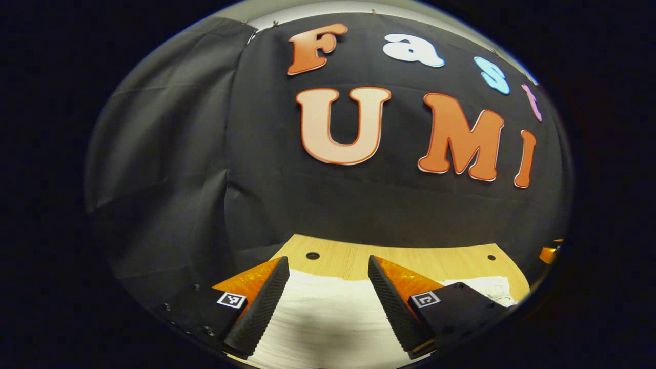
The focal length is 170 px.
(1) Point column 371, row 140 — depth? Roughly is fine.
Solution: Approximately 49 centimetres.
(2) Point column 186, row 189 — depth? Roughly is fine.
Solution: Approximately 42 centimetres.
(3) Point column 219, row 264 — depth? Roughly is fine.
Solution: Approximately 50 centimetres.
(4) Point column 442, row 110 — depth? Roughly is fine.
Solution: Approximately 38 centimetres.
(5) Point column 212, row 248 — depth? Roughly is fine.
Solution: Approximately 49 centimetres.
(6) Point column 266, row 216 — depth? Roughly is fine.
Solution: Approximately 67 centimetres.
